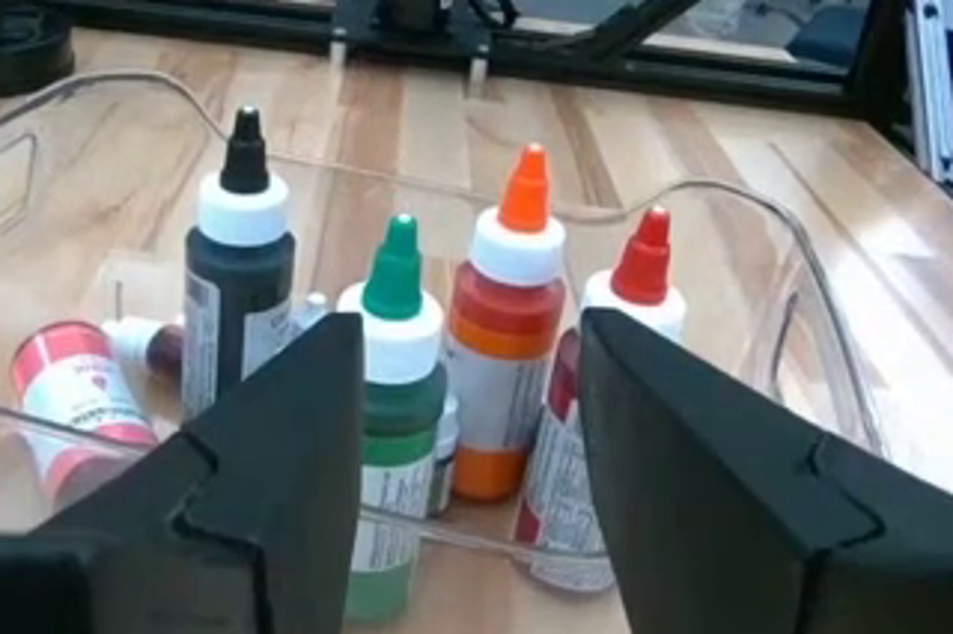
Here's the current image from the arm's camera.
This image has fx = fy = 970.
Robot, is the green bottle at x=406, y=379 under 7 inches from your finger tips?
yes
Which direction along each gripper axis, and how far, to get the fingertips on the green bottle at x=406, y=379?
0.3 inches left / 2.9 inches down / 4.7 inches forward
